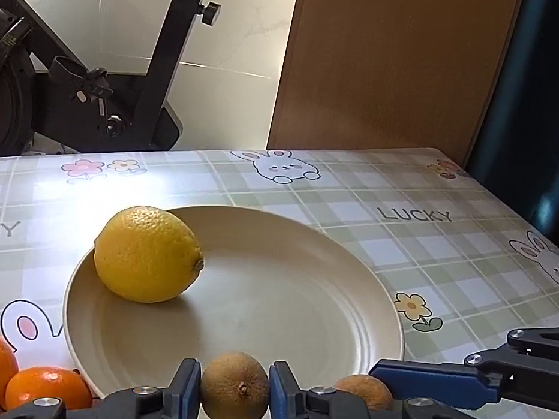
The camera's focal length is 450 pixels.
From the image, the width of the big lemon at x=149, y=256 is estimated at 5.7cm.
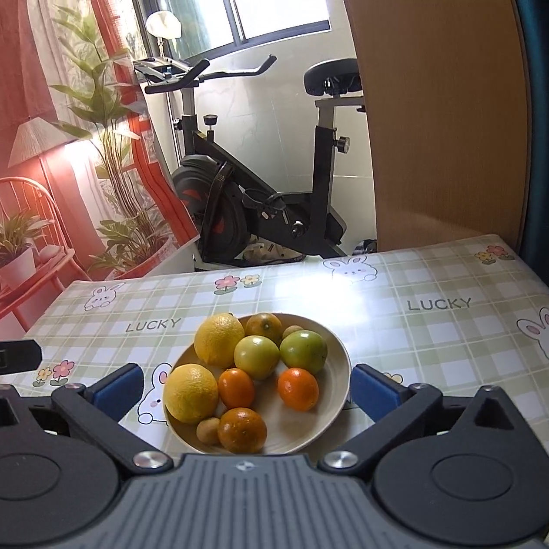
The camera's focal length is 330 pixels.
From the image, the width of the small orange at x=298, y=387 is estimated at 3.9cm.
